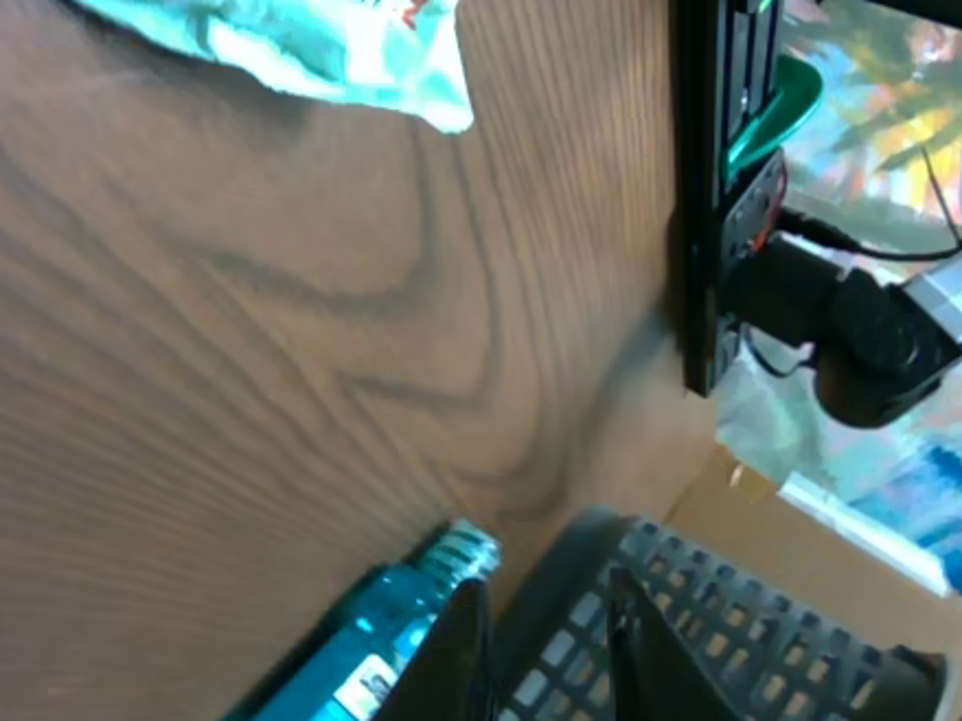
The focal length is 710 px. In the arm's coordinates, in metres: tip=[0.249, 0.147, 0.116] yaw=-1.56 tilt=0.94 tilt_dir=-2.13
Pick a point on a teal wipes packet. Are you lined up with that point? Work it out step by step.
Teal wipes packet: at (342, 40)
Where the gripper would land if it went straight down: (74, 225)
Gap right in the picture ≈ 0.054 m
Gap up in the picture ≈ 0.029 m
Picture right, in the arm's axes = (cos(yaw), sin(yaw)) = (cos(-1.56), sin(-1.56)) = (0.011, -1.000)
Picture up, in the arm's axes = (-sin(yaw), cos(yaw)) = (1.000, 0.011)
Move = gap right × picture right + gap up × picture up = 0.054 × (0.011, -1.000) + 0.029 × (1.000, 0.011) = (0.030, -0.054) m
Target = tip + move = (0.249, 0.147) + (0.030, -0.054) = (0.279, 0.093) m
Length of the move = √(0.030² + (-0.054)²) = 0.062 m
Lined up (within 0.02 m)? 0.062 ≥ 0.02, so no
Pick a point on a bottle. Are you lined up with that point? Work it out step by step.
Bottle: at (312, 715)
Where the gripper would land if it went straight down: (74, 225)
Gap right in the picture ≈ -0.029 m (measured in the arm's xy plane; from this camera angle, the point appears right of the landing spot)
Gap up in the picture ≈ -0.234 m
Picture right, in the arm's axes = (cos(yaw), sin(yaw)) = (cos(-1.56), sin(-1.56)) = (0.011, -1.000)
Picture up, in the arm's axes = (-sin(yaw), cos(yaw)) = (1.000, 0.011)
Move = gap right × picture right + gap up × picture up = -0.029 × (0.011, -1.000) + (-0.234) × (1.000, 0.011) = (-0.234, 0.026) m
Target = tip + move = (0.249, 0.147) + (-0.234, 0.026) = (0.015, 0.173) m
Length of the move = √((-0.234)² + 0.026²) = 0.235 m
Lined up (within 0.02 m)? 0.235 ≥ 0.02, so no
